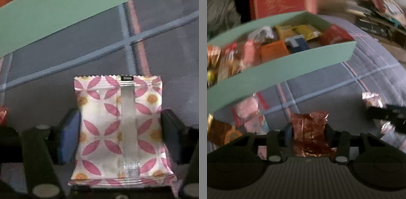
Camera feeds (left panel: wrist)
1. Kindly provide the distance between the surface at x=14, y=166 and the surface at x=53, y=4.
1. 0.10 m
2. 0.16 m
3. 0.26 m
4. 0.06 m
2
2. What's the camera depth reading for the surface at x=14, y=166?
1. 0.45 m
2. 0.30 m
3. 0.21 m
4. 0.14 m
3
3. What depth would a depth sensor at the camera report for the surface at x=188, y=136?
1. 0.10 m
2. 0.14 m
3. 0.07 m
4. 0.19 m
1
